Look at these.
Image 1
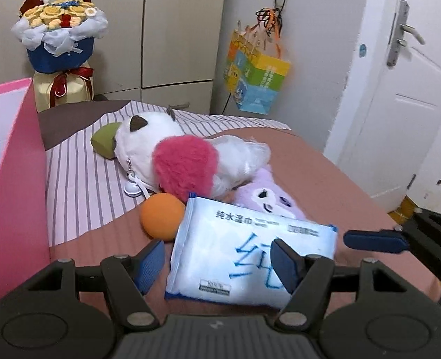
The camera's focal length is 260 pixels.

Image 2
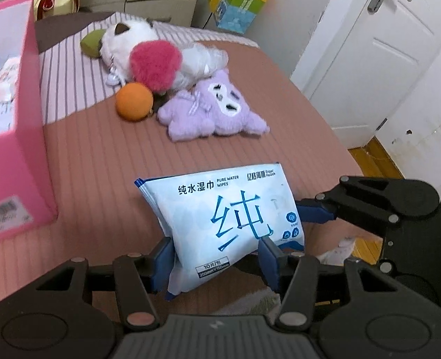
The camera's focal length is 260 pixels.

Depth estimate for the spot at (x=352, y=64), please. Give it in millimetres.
778
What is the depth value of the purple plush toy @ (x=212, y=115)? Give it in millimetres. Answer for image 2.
271
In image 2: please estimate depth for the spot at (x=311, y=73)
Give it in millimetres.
761
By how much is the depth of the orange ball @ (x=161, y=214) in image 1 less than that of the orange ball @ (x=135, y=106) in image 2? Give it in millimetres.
51
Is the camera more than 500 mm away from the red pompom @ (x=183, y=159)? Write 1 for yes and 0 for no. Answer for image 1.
0
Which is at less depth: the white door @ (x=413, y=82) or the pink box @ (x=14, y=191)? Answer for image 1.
pink box
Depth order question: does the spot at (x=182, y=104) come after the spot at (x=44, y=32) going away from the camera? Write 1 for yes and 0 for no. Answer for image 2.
0
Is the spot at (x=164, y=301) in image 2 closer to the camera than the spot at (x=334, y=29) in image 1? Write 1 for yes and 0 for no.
1
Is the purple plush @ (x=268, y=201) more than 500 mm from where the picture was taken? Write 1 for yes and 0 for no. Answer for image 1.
0
